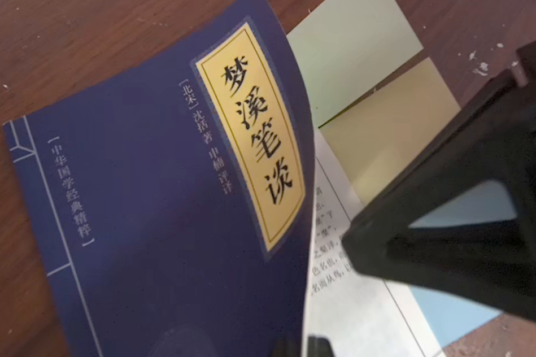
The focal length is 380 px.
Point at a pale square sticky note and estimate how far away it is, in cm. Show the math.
Pixel: (350, 66)
Edge pixels: (316, 8), (375, 85)
Size in pixels = sqrt((375 - 316)^2 + (85 - 8)^2) = 97 px
Physical size: about 5.7 cm
Depth = focal length * physical size / size in pixels = 380 * 5.7 / 97 = 22.3 cm
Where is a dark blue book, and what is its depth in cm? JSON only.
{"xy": [165, 167], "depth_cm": 17.8}
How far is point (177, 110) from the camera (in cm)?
19.0
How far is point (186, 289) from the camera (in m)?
0.161
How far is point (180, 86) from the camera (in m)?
0.195
